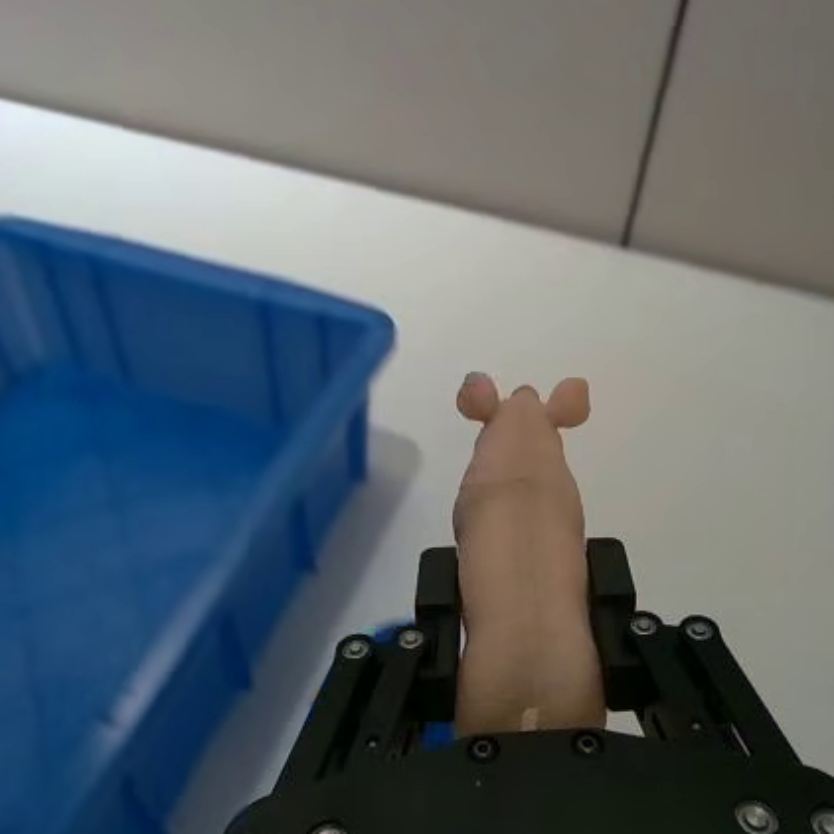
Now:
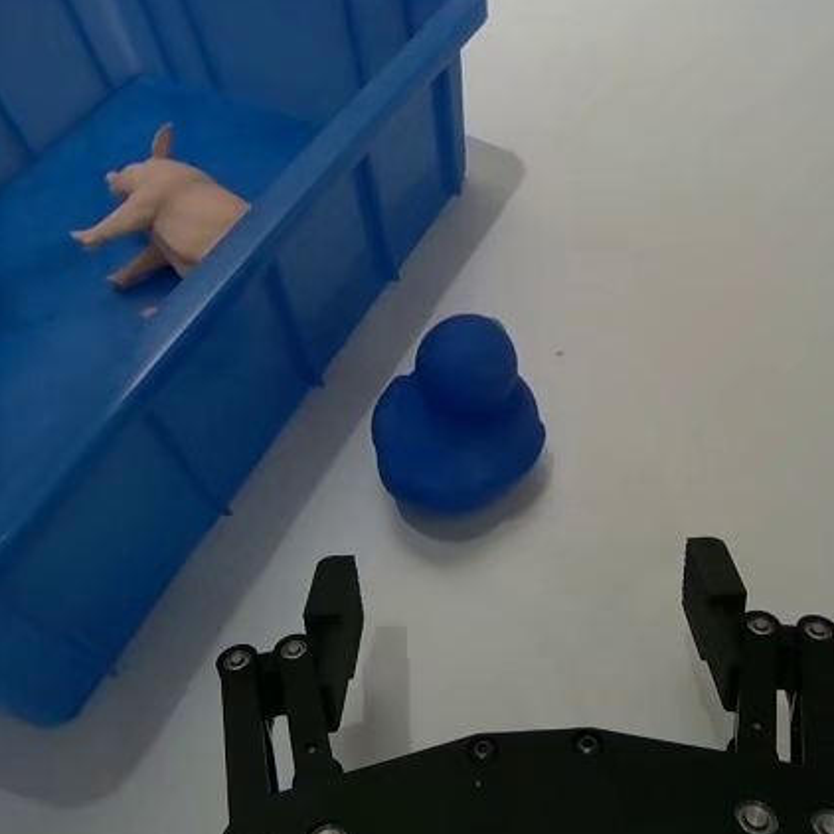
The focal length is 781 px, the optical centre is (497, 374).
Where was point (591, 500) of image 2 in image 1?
hidden
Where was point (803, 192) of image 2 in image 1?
[654, 468]
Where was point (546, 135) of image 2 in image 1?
[435, 420]
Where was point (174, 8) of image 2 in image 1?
[93, 314]
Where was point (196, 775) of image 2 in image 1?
out of view
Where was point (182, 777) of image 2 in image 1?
out of view
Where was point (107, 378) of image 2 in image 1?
[86, 745]
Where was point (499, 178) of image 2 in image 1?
[398, 461]
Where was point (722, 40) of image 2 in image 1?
[574, 329]
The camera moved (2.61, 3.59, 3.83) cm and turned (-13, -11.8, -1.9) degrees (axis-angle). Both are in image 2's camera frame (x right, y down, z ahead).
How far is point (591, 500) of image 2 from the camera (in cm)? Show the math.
Same point in image 1: hidden, so can't triangulate
Depth: about 21.8 cm
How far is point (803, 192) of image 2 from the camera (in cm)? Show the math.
Same point in image 1: (654, 468)
Lens distortion: small
Corrected for the turn = (654, 468) rotated by (13, 11.8, 1.9) degrees = (831, 298)
Shift in y = 298 - 192 = 106 px
Pixels from centre = 298 - 374 = -76 px
Depth = (focal length * move down - pixels from centre * move ahead) / shift = (781 * 3.59 - (-76) * 3.83) / 106 = (2803.79 - (-291.08)) / 106 = 3094.87 / 106 = 29.2 cm
